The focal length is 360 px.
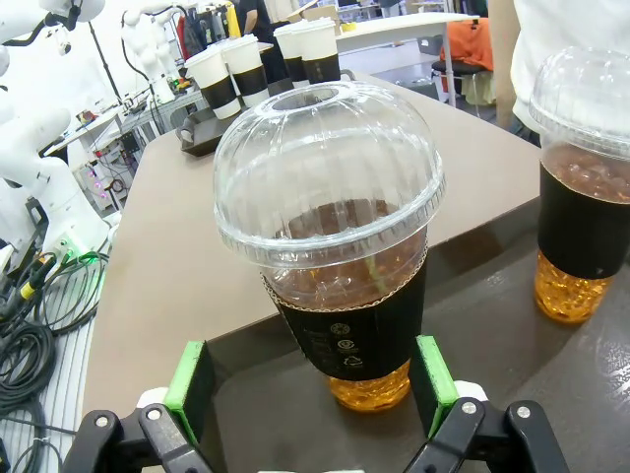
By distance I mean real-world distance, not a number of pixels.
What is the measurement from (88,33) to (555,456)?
9.635ft

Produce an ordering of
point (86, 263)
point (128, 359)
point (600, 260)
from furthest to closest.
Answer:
point (86, 263), point (128, 359), point (600, 260)

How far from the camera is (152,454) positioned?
0.09 metres

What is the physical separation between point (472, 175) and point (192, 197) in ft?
1.29

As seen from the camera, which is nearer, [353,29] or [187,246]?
[187,246]

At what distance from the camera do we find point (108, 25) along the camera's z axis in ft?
6.25

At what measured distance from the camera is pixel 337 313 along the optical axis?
0.412ft

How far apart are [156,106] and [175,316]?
7.311 ft

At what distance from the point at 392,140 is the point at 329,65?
646mm

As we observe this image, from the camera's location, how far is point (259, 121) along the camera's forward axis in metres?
0.11

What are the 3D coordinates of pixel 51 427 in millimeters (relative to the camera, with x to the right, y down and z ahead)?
(-411, 282, 390)

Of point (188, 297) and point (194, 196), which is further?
point (194, 196)

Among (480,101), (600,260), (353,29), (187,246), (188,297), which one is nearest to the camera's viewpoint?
(600,260)

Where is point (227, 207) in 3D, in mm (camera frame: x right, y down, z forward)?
(-28, -12, 112)

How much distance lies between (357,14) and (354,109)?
7.05 meters

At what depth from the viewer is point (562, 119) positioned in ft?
0.43

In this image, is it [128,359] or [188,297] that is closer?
[128,359]

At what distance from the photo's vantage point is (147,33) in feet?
6.30

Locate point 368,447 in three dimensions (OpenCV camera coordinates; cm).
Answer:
(3.2, 12.1, 18.9)

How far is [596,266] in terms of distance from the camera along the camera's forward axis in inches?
6.35

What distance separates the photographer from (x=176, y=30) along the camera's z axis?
3.60 meters

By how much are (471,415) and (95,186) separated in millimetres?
3100

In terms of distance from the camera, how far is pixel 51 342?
1.740 feet
